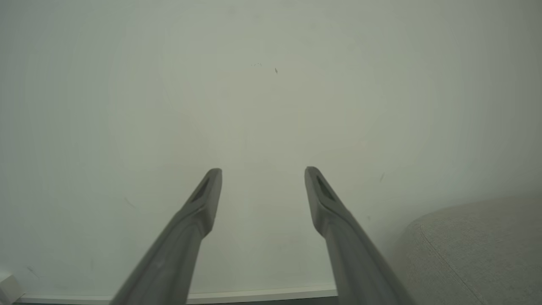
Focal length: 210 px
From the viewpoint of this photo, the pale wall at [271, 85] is 14.8 in away.
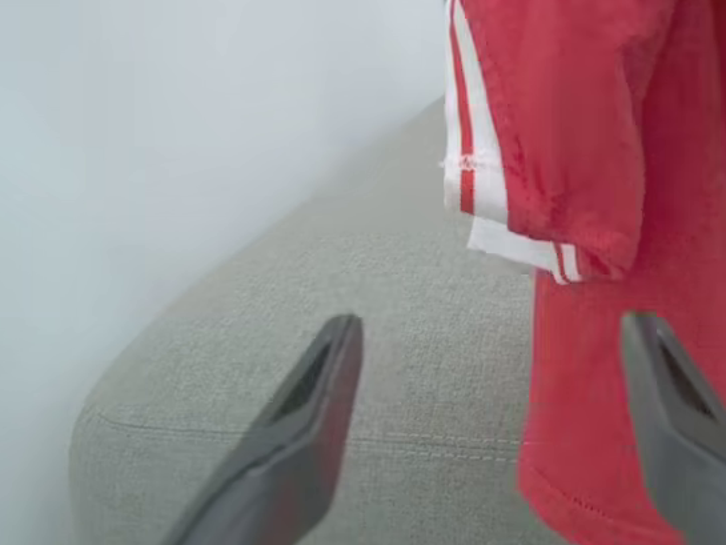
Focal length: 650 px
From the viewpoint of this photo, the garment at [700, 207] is 7.7 in away.
